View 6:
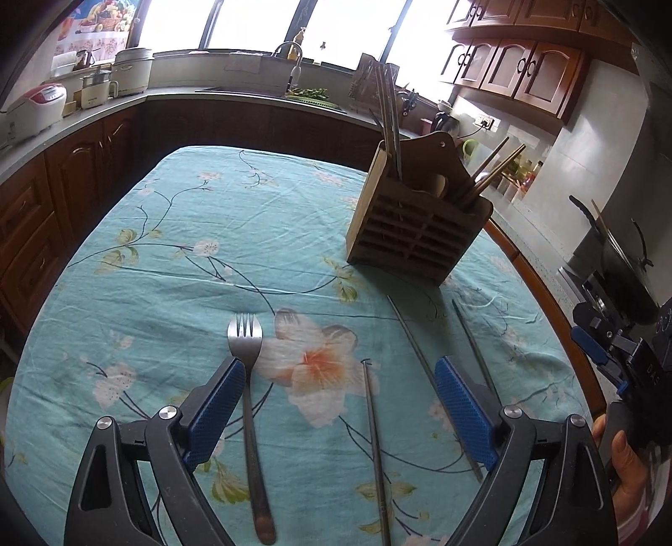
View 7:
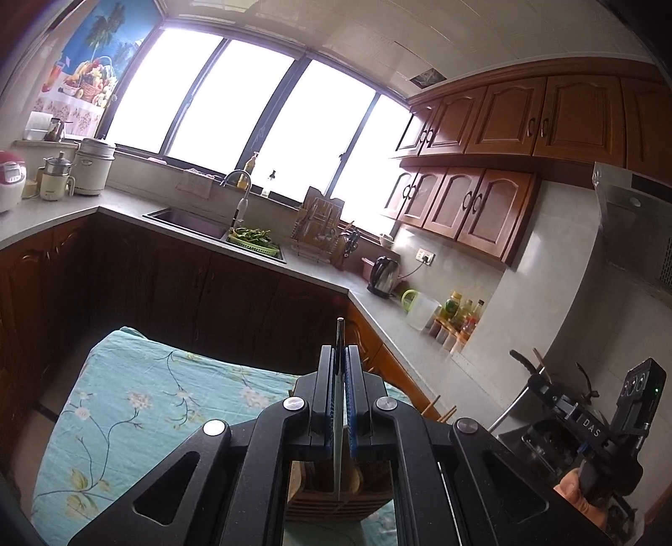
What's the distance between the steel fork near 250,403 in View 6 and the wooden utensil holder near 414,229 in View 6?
26.4 cm

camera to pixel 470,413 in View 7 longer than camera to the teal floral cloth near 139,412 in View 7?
yep

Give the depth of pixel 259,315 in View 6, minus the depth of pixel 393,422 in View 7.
18.8 cm

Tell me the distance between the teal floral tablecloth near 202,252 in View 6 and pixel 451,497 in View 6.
36.3 cm

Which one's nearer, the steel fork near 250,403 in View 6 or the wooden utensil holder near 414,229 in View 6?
the steel fork

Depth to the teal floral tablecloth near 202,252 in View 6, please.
28.9 cm

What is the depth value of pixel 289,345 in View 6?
24.8 cm

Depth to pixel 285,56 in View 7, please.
135.2 cm

